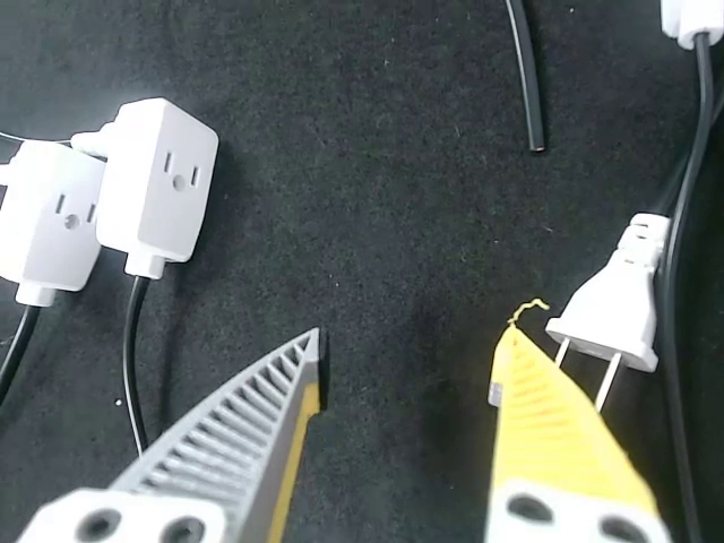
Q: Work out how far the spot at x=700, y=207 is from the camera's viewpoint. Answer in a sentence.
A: The z-distance from the camera to the spot at x=700, y=207 is 137 millimetres.
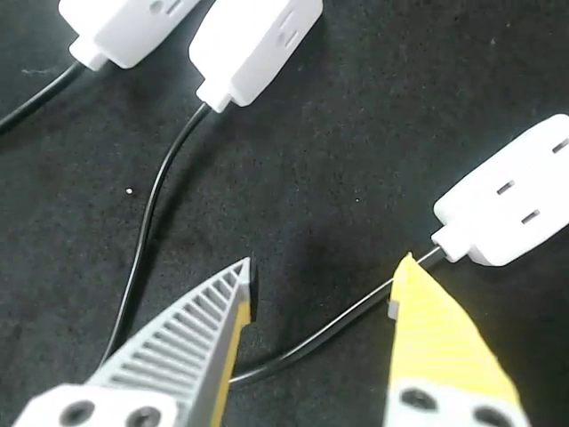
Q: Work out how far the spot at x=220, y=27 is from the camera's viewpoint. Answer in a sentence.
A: The z-distance from the camera to the spot at x=220, y=27 is 129 millimetres.
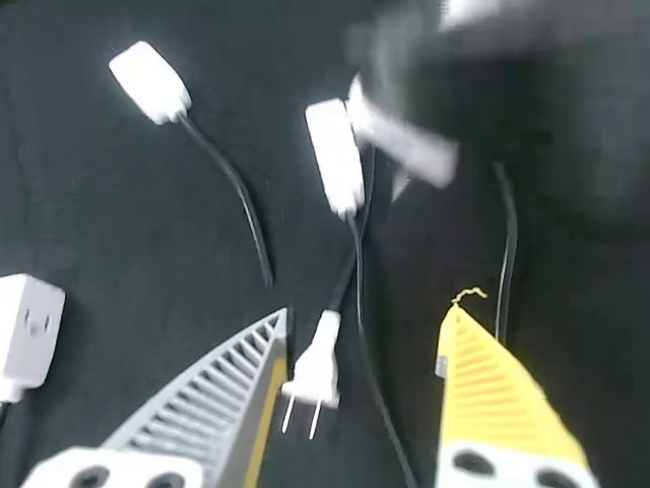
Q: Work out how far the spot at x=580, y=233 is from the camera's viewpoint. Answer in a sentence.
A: The z-distance from the camera to the spot at x=580, y=233 is 232 millimetres.
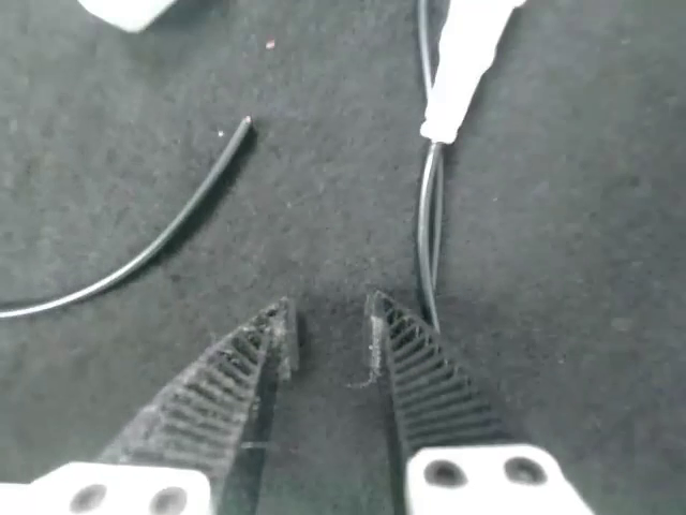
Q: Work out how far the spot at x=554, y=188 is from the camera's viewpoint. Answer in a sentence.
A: The z-distance from the camera to the spot at x=554, y=188 is 122 millimetres.
